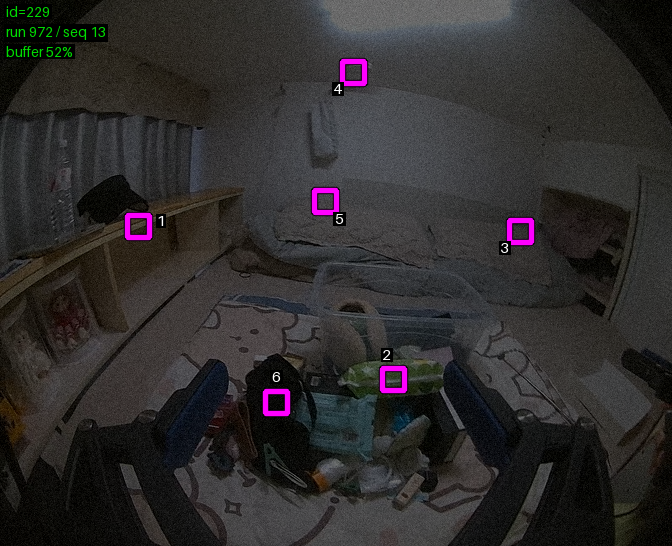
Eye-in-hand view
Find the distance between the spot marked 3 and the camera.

Around 114 centimeters

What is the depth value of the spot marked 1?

Around 54 centimeters

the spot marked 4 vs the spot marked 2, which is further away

The spot marked 4

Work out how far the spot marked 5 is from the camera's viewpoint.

Around 122 centimeters

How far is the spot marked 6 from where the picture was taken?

Around 38 centimeters

